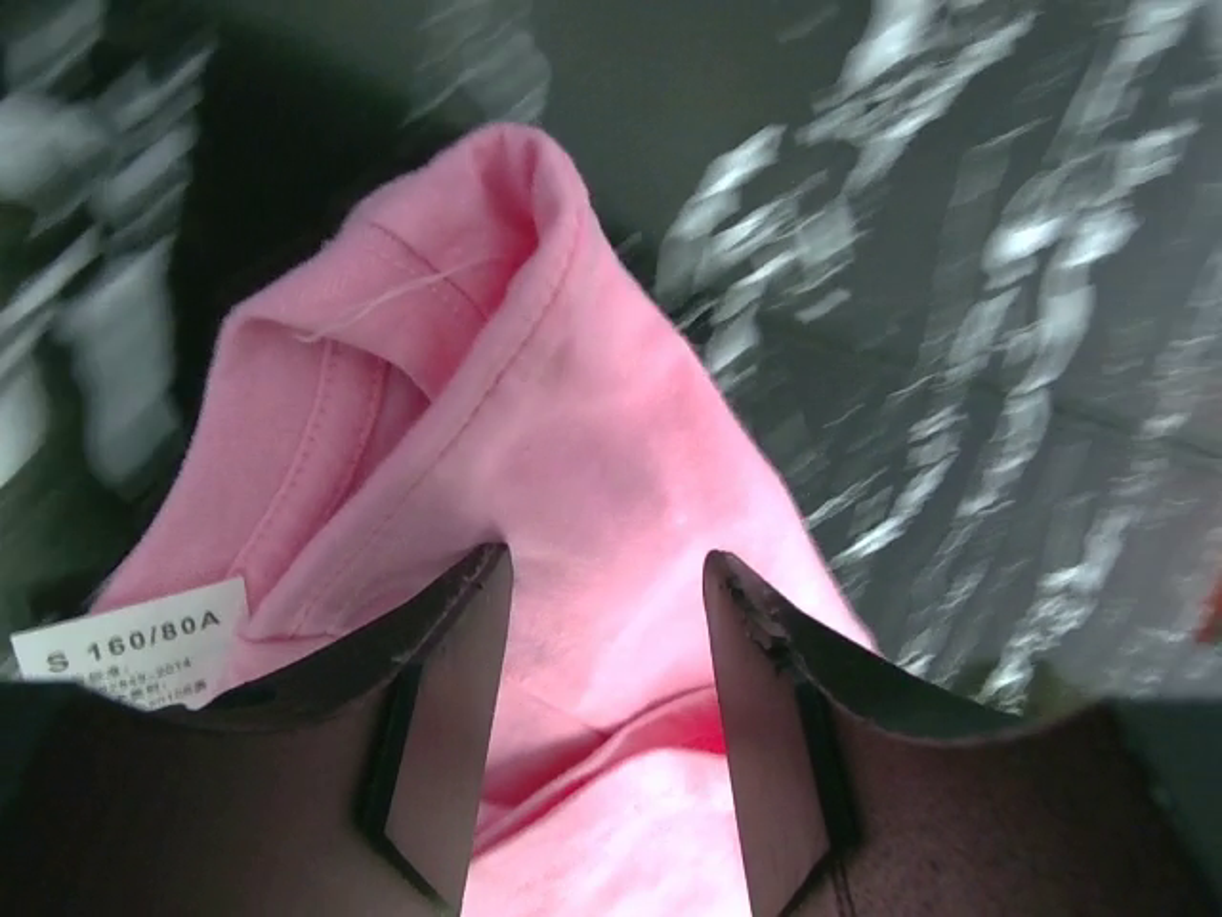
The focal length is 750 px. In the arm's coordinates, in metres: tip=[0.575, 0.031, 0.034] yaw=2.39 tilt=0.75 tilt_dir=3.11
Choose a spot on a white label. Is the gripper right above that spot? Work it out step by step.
White label: at (155, 654)
Where the gripper would land: (589, 551)
Error right in the image ≈ -0.078 m
Error up in the image ≈ 0.001 m
Image right, in the arm's axes = (cos(yaw), sin(yaw)) = (cos(2.39), sin(2.39)) = (-0.731, 0.683)
Image up, in the arm's axes = (-sin(yaw), cos(yaw)) = (-0.683, -0.731)
Move = error right × image right + error up × image up = -0.078 × (-0.731, 0.683) + 0.001 × (-0.683, -0.731) = (0.056, -0.054) m
Goal = tip + move = (0.575, 0.031) + (0.056, -0.054) = (0.631, -0.023) m
Length of the move = √(0.056² + (-0.054)²) = 0.078 m
Lined up (within 0.02 m)? 0.078 ≥ 0.02, so no
